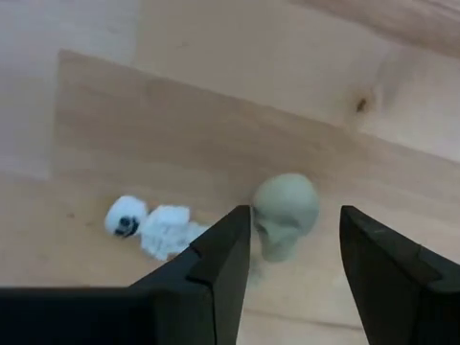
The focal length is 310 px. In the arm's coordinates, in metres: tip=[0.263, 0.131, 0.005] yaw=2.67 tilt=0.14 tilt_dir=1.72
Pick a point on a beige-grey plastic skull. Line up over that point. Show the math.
Beige-grey plastic skull: at (286, 216)
Where the gripper would land: (300, 213)
Error right in the image ≈ -0.005 m
Error up in the image ≈ 0.000 m
Image right, in the arm's axes = (cos(yaw), sin(yaw)) = (cos(2.67), sin(2.67)) = (-0.891, 0.454)
Image up, in the arm's axes = (-sin(yaw), cos(yaw)) = (-0.454, -0.891)
Move = error right · image right + error up · image up = -0.005 · (-0.891, 0.454) + 0.000 · (-0.454, -0.891) = (0.004, -0.002) m
Goal = tip + move = (0.263, 0.131) + (0.004, -0.002) = (0.267, 0.129) m
Length of the move = √(0.004² + (-0.002)²) = 0.004 m
Lined up to begin with (within 0.02 m)? 0.004 < 0.02, so yes
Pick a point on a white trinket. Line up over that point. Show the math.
White trinket: at (154, 227)
Where the gripper would land: (300, 213)
Error right in the image ≈ -0.051 m
Error up in the image ≈ 0.002 m
Image right, in the arm's axes = (cos(yaw), sin(yaw)) = (cos(2.67), sin(2.67)) = (-0.891, 0.454)
Image up, in the arm's axes = (-sin(yaw), cos(yaw)) = (-0.454, -0.891)
Move = error right · image right + error up · image up = -0.051 · (-0.891, 0.454) + 0.002 · (-0.454, -0.891) = (0.045, -0.025) m
Goal = tip + move = (0.263, 0.131) + (0.045, -0.025) = (0.308, 0.106) m
Length of the move = √(0.045² + (-0.025)²) = 0.051 m
Lined up to begin with (within 0.02 m)? 0.051 ≥ 0.02, so no
